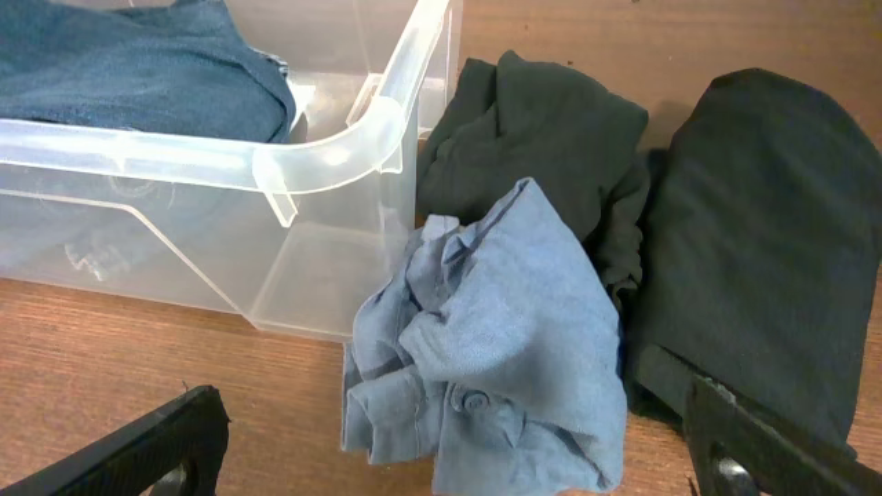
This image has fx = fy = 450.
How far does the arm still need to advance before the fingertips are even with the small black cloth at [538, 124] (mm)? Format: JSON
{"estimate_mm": 198}
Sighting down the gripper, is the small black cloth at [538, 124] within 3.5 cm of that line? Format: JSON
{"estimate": false}
